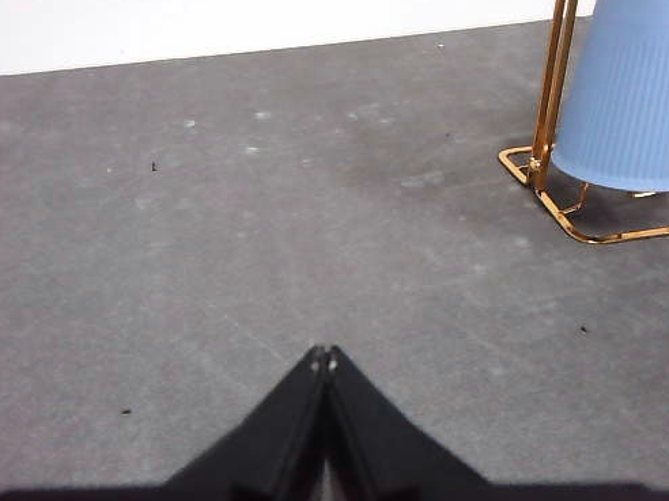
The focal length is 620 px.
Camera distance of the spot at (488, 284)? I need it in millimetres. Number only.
340
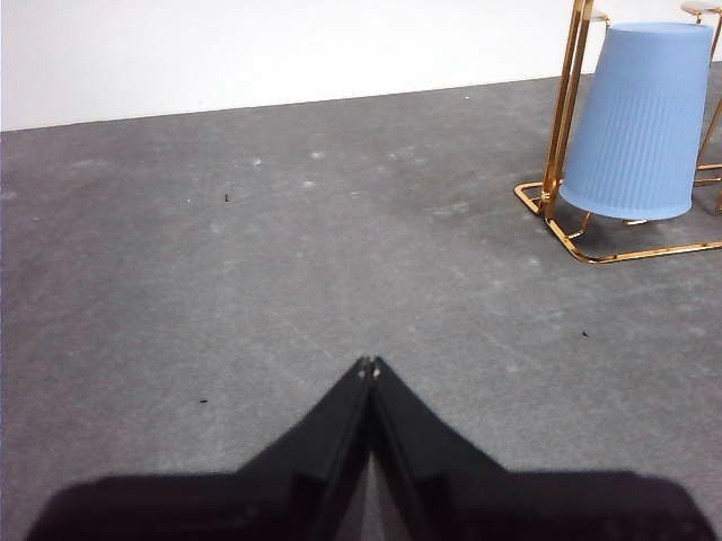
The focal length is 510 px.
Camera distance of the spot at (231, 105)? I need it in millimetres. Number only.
702
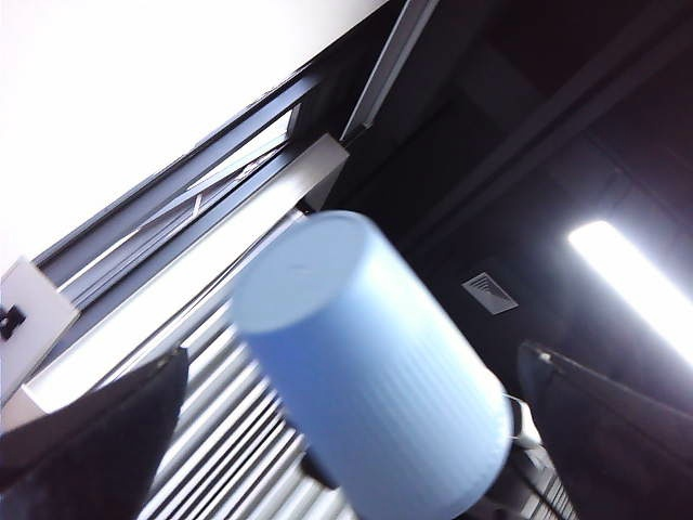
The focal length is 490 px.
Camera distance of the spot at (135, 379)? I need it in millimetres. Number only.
107
